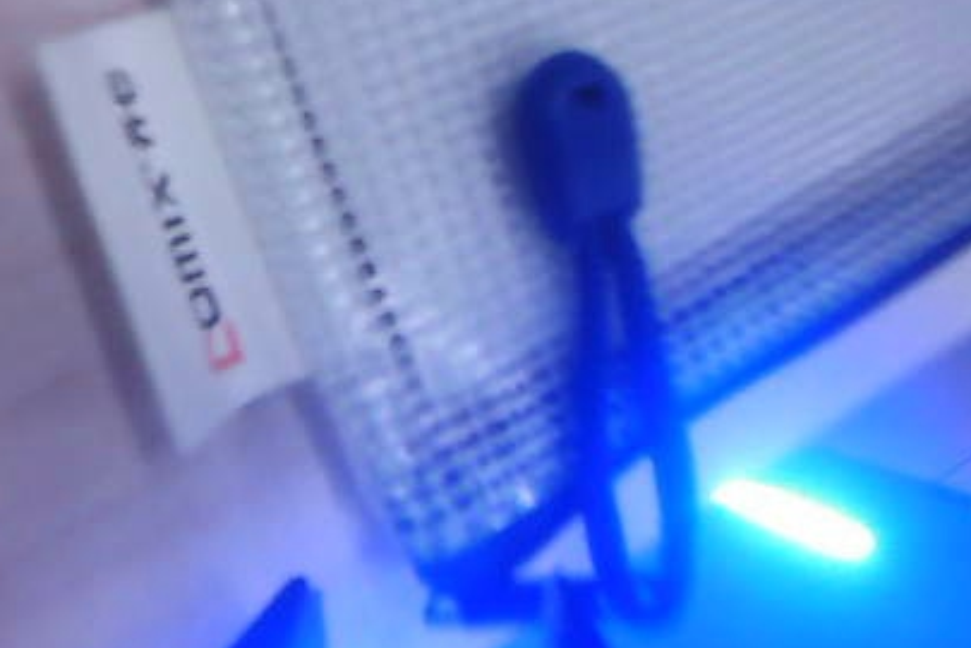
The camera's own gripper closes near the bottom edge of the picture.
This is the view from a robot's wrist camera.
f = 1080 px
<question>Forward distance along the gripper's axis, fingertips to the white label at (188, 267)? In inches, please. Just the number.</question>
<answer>1.1</answer>
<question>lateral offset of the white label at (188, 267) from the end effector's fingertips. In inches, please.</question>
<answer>left by 1.0</answer>
